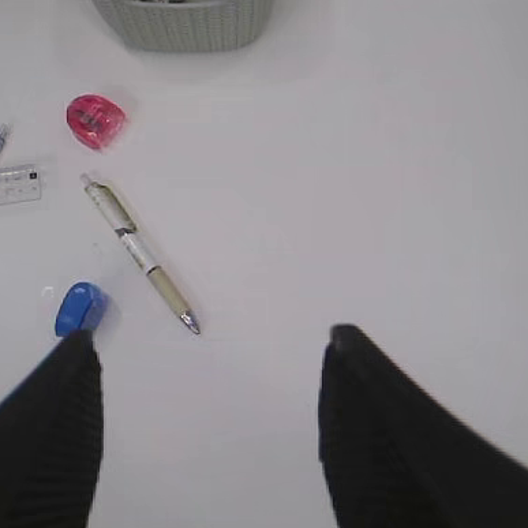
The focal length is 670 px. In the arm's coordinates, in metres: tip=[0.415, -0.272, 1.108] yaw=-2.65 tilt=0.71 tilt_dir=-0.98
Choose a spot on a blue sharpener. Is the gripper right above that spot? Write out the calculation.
Blue sharpener: at (82, 310)
Going straight down, the gripper lands at: (243, 384)
Offset right in the image ≈ -0.102 m
Offset up in the image ≈ 0.048 m
Image right, in the arm's axes = (cos(yaw), sin(yaw)) = (cos(-2.65), sin(-2.65)) = (-0.882, -0.472)
Image up, in the arm's axes = (-sin(yaw), cos(yaw)) = (0.472, -0.882)
Move = offset right × image right + offset up × image up = -0.102 × (-0.882, -0.472) + 0.048 × (0.472, -0.882) = (0.113, 0.006) m
Goal = tip + move = (0.415, -0.272) + (0.113, 0.006) = (0.528, -0.266) m
Distance to move = √(0.113² + 0.006²) = 0.113 m
Lined up (within 0.02 m)? 0.113 ≥ 0.02, so no
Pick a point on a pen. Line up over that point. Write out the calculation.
Pen: at (100, 194)
Going straight down, the gripper lands at: (243, 384)
Offset right in the image ≈ -0.101 m
Offset up in the image ≈ 0.137 m
Image right, in the arm's axes = (cos(yaw), sin(yaw)) = (cos(-2.65), sin(-2.65)) = (-0.882, -0.472)
Image up, in the arm's axes = (-sin(yaw), cos(yaw)) = (0.472, -0.882)
Move = offset right × image right + offset up × image up = -0.101 × (-0.882, -0.472) + 0.137 × (0.472, -0.882) = (0.154, -0.073) m
Goal = tip + move = (0.415, -0.272) + (0.154, -0.073) = (0.569, -0.345) m
Distance to move = √(0.154² + (-0.073)²) = 0.170 m
Already lined up (within 0.02 m)? 0.170 ≥ 0.02, so no
